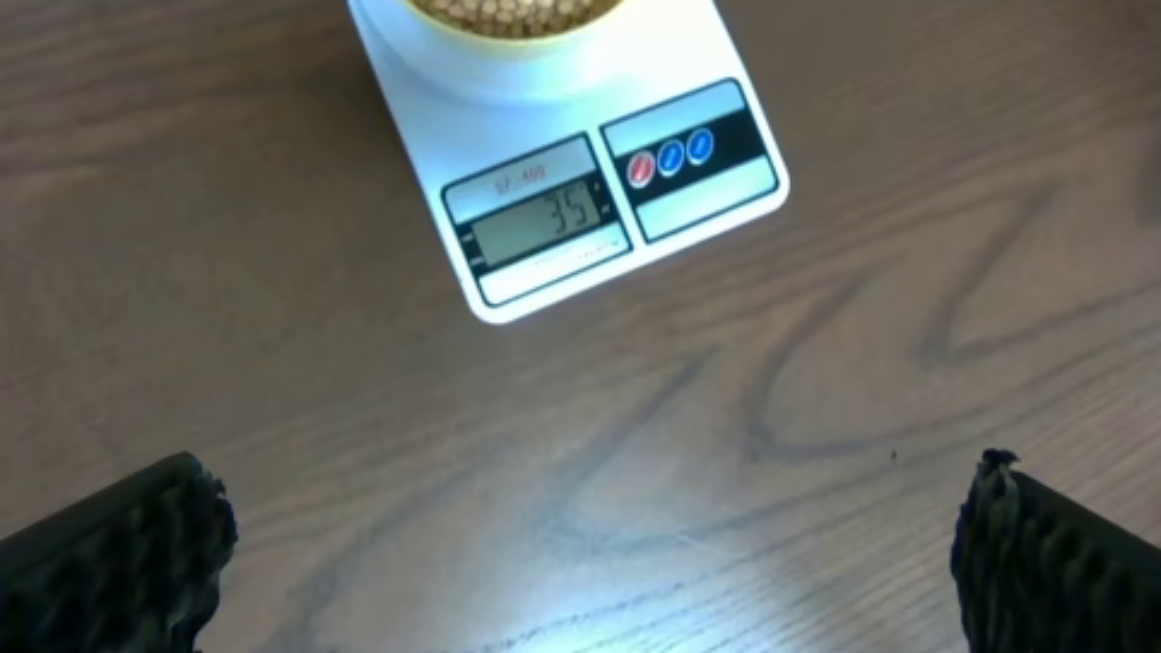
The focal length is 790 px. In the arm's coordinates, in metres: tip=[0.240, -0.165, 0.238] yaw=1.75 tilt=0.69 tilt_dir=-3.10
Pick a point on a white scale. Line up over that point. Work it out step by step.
White scale: at (598, 155)
Spot straight below the gripper: (530, 441)
Offset right in the image ≈ 0.024 m
Offset up in the image ≈ 0.121 m
Image right, in the arm's axes = (cos(yaw), sin(yaw)) = (cos(1.75), sin(1.75)) = (-0.178, 0.984)
Image up, in the arm's axes = (-sin(yaw), cos(yaw)) = (-0.984, -0.178)
Move = offset right * image right + offset up * image up = 0.024 * (-0.178, 0.984) + 0.121 * (-0.984, -0.178) = (-0.123, 0.002) m
Goal = tip + move = (0.240, -0.165) + (-0.123, 0.002) = (0.117, -0.163) m
Distance to move = sqrt((-0.123)^2 + 0.002^2) = 0.123 m
Already lined up (within 0.02 m)? 0.123 >= 0.02, so no
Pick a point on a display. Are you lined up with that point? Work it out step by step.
Display: at (560, 213)
Spot straight below the gripper: (530, 441)
Offset right in the image ≈ 0.008 m
Offset up in the image ≈ 0.095 m
Image right, in the arm's axes = (cos(yaw), sin(yaw)) = (cos(1.75), sin(1.75)) = (-0.178, 0.984)
Image up, in the arm's axes = (-sin(yaw), cos(yaw)) = (-0.984, -0.178)
Move = offset right * image right + offset up * image up = 0.008 * (-0.178, 0.984) + 0.095 * (-0.984, -0.178) = (-0.095, -0.009) m
Goal = tip + move = (0.240, -0.165) + (-0.095, -0.009) = (0.145, -0.174) m
Distance to move = sqrt((-0.095)^2 + (-0.009)^2) = 0.095 m
Lined up (within 0.02 m)? 0.095 >= 0.02, so no
